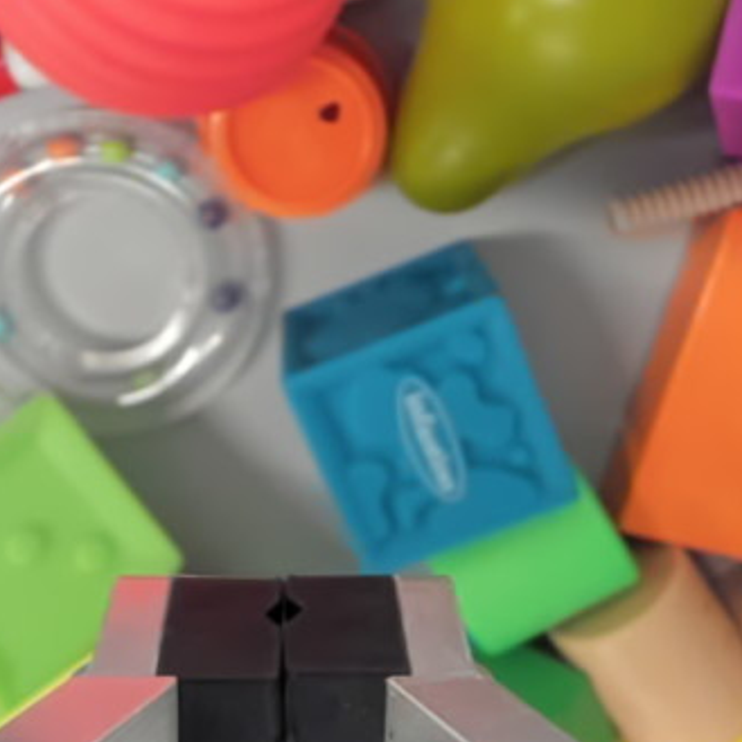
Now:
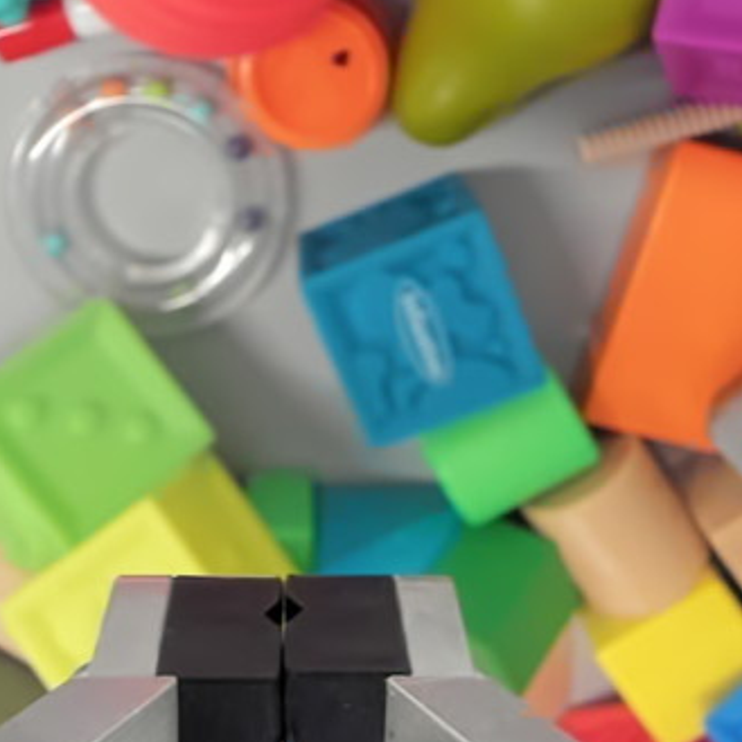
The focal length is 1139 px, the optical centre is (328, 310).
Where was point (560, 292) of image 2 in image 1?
[588, 377]
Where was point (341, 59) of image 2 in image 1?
[330, 114]
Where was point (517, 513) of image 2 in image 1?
[544, 639]
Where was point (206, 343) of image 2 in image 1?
[176, 441]
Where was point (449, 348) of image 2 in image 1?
[462, 457]
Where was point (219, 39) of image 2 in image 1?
[177, 94]
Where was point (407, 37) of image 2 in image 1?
[408, 88]
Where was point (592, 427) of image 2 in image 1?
[629, 541]
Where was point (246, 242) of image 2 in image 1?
[222, 323]
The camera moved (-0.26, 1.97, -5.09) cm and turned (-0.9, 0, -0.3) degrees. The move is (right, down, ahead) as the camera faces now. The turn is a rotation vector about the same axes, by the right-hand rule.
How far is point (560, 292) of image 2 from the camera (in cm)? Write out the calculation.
Match in image 1: (588, 377)
Lens distortion: small
Corrected for the turn = (588, 377) rotated by (0.9, 0, 0.3) degrees = (587, 360)
Shift in y = 360 - 292 = 68 px
Pixels from centre = 360 - 310 = 50 px
Depth = (focal length * move down - pixels from centre * move ahead) / shift = (1139 * 1.97 - 50 * (-5.09)) / 68 = (2243.83 - (-254.5)) / 68 = 2498.33 / 68 = 36.7 cm
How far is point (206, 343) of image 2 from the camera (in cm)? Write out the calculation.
Match in image 1: (176, 441)
Lens distortion: small
Corrected for the turn = (176, 441) rotated by (0.9, 0, 0.3) degrees = (176, 422)
Shift in y = 422 - 343 = 79 px
Pixels from centre = 422 - 310 = 112 px
Depth = (focal length * move down - pixels from centre * move ahead) / shift = (1139 * 1.97 - 112 * (-5.09)) / 79 = (2243.83 - (-570.08)) / 79 = 2813.91 / 79 = 35.6 cm
